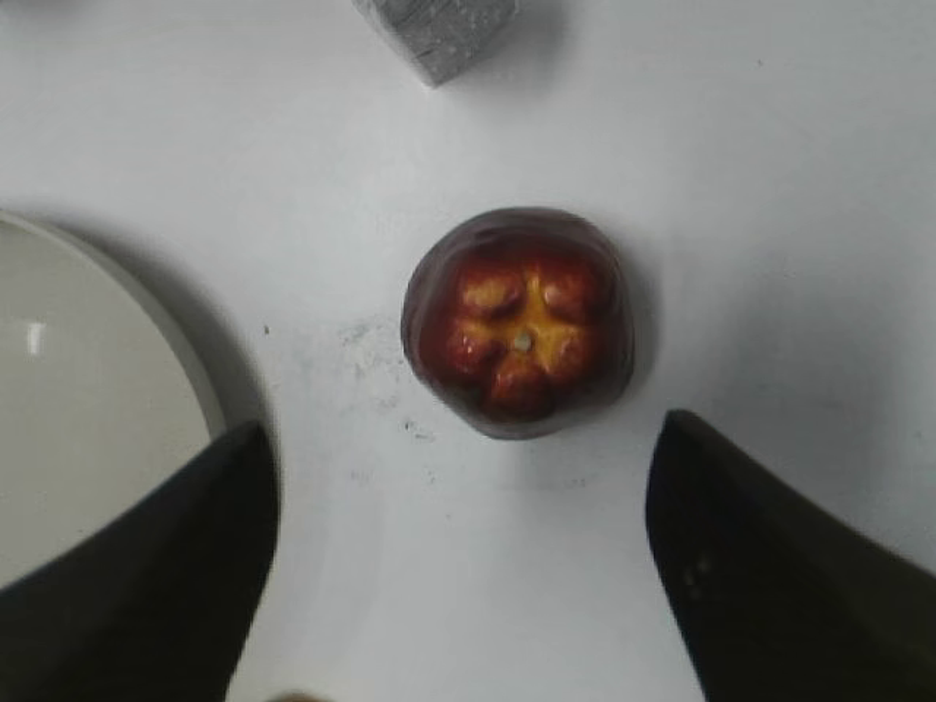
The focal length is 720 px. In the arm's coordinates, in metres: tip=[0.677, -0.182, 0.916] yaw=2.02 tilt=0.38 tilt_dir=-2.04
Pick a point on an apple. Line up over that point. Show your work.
Apple: pixel (518, 322)
Where the gripper would land: (510, 405)
Offset right in the image ≈ 0.002 m
Offset up in the image ≈ 0.020 m
Image right, in the arm's axes = (cos(yaw), sin(yaw)) = (cos(2.02), sin(2.02)) = (-0.434, 0.901)
Image up, in the arm's axes = (-sin(yaw), cos(yaw)) = (-0.901, -0.434)
Move = offset right * image right + offset up * image up = 0.002 * (-0.434, 0.901) + 0.020 * (-0.901, -0.434) = (-0.019, -0.007) m
Goal = tip + move = (0.677, -0.182) + (-0.019, -0.007) = (0.658, -0.189) m
Length of the move = sqrt((-0.019)^2 + (-0.007)^2) = 0.02025 m
Already lined up (within 0.02 m)? 0.02025 >= 0.02, so no
